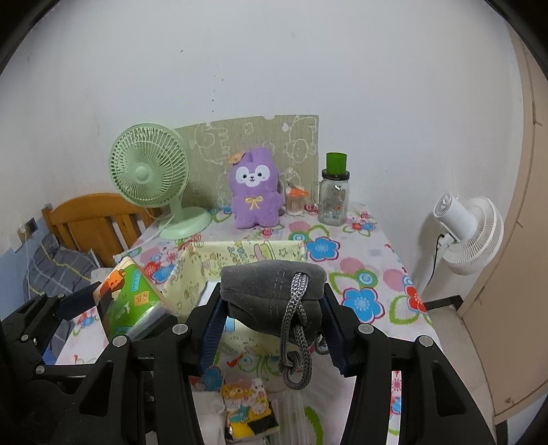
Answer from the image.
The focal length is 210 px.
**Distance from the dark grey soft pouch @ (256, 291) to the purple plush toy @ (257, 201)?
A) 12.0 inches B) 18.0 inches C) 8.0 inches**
B) 18.0 inches

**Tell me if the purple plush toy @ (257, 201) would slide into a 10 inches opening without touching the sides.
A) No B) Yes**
B) Yes

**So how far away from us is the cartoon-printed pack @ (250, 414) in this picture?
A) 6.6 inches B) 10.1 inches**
A) 6.6 inches

